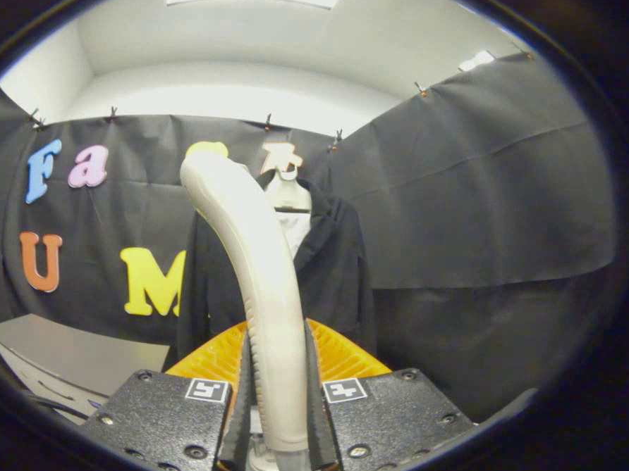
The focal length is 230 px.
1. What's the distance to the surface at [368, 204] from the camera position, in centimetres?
Roughly 54.4 cm from the viewpoint.
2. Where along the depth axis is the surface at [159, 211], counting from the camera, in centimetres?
Roughly 63.6 cm from the viewpoint.
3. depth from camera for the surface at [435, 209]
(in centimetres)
The camera is 40.3 cm from the surface at [435, 209].
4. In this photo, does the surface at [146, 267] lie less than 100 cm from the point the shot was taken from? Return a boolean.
true
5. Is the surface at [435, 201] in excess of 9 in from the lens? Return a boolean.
true
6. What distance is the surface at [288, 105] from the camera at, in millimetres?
It's roughly 953 mm from the lens.
